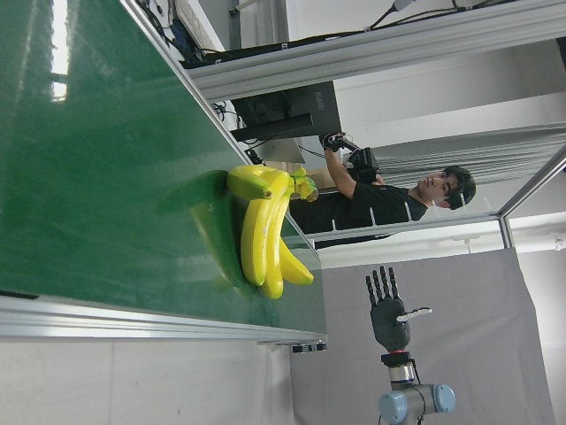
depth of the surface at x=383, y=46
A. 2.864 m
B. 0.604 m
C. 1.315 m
B. 0.604 m
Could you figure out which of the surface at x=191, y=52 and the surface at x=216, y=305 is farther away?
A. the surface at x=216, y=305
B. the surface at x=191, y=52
B. the surface at x=191, y=52
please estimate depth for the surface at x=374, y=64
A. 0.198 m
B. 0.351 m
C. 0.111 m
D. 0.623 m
D. 0.623 m
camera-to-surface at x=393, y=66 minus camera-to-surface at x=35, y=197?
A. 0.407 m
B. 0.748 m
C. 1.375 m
A. 0.407 m
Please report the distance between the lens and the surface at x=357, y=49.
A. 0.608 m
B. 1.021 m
A. 0.608 m
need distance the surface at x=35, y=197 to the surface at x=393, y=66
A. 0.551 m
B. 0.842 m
A. 0.551 m
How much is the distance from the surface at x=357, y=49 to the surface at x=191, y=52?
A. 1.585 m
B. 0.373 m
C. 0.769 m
C. 0.769 m
